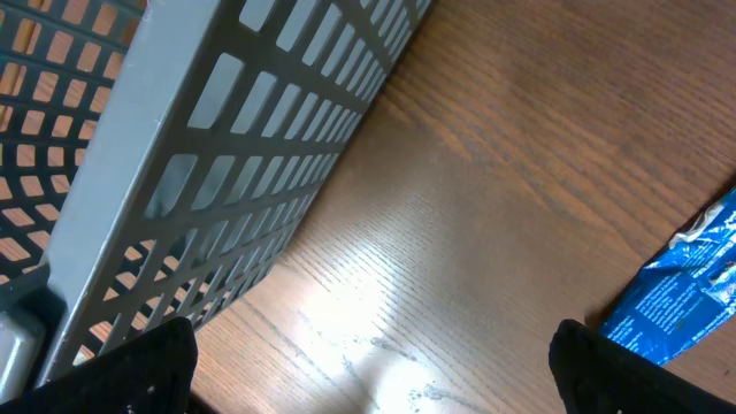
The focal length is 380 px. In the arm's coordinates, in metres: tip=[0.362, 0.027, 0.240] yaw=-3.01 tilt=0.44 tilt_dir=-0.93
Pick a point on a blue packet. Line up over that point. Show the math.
Blue packet: pixel (679, 300)
Where the gripper would land: (433, 225)
Error right in the picture ≈ 0.183 m
Error up in the picture ≈ -0.046 m
Picture right, in the arm's axes = (cos(yaw), sin(yaw)) = (cos(-3.01), sin(-3.01)) = (-0.991, -0.131)
Picture up, in the arm's axes = (-sin(yaw), cos(yaw)) = (0.131, -0.991)
Move = error right × picture right + error up × picture up = 0.183 × (-0.991, -0.131) + (-0.046) × (0.131, -0.991) = (-0.187, 0.022) m
Goal = tip + move = (0.362, 0.027) + (-0.187, 0.022) = (0.175, 0.049) m
Distance to move = √((-0.187)² + 0.022²) = 0.188 m
Lined up already (within 0.02 m)? 0.188 ≥ 0.02, so no
